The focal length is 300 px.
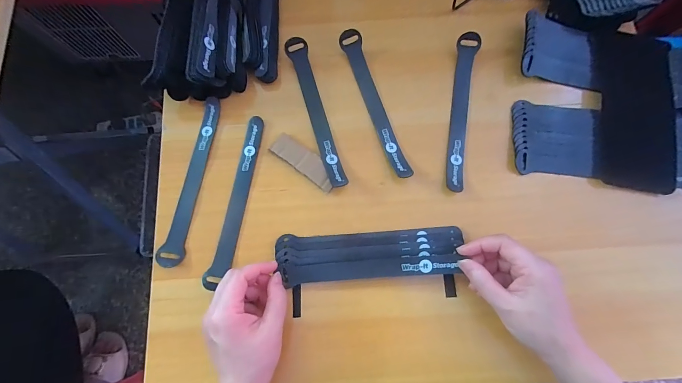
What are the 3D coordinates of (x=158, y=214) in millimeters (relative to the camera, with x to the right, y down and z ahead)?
(-207, 26, 342)

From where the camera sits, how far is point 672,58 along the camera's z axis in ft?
1.283

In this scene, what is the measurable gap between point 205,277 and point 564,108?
0.461 metres

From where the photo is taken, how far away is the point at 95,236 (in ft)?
2.815

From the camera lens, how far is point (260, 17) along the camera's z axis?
1.267ft

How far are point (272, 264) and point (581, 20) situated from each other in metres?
0.495

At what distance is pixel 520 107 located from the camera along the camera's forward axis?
370mm

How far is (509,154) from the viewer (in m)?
0.353

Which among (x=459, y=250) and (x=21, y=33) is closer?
(x=459, y=250)

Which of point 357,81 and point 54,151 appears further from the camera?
point 54,151

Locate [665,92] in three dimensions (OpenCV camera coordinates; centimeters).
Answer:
(40.3, -12.4, 37.5)

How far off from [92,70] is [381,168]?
1.200 meters

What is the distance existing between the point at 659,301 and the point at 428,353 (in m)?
0.271

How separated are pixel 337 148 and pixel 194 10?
225 millimetres

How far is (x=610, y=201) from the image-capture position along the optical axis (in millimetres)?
353

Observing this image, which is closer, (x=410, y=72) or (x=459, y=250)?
(x=459, y=250)

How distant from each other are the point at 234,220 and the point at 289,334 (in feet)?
0.448

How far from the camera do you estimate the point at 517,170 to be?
346mm

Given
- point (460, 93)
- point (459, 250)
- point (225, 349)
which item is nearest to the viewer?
point (225, 349)

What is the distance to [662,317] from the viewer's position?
13.00 inches

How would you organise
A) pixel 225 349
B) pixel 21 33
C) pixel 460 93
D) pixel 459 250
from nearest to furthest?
1. pixel 225 349
2. pixel 459 250
3. pixel 460 93
4. pixel 21 33

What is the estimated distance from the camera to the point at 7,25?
0.396m

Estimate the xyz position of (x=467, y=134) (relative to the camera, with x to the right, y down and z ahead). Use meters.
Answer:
(0.152, -0.068, 0.362)
